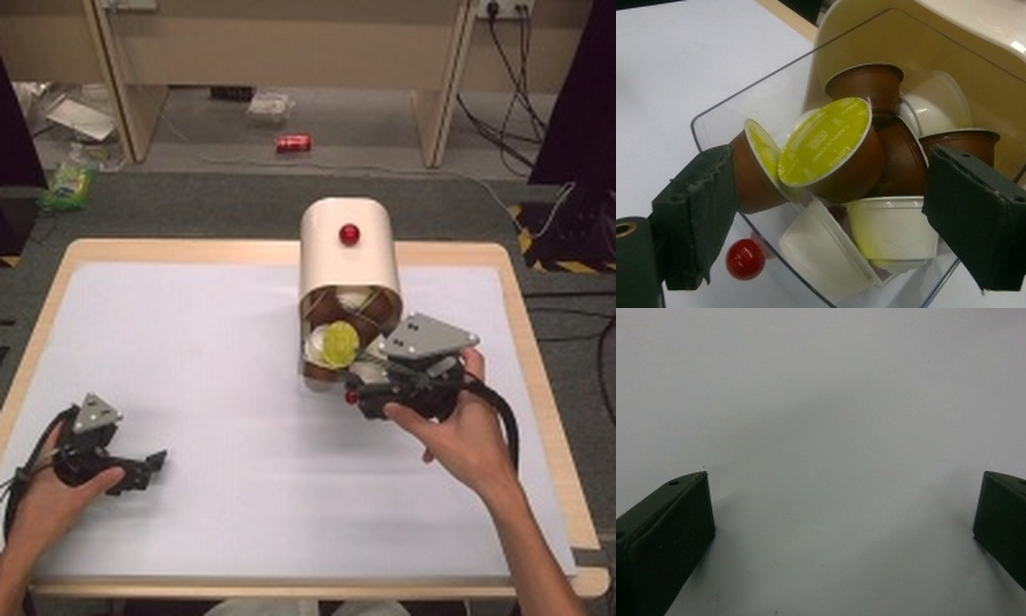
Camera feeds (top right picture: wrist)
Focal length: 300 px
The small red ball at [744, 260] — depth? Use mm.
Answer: 127
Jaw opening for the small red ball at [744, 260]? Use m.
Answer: 0.016
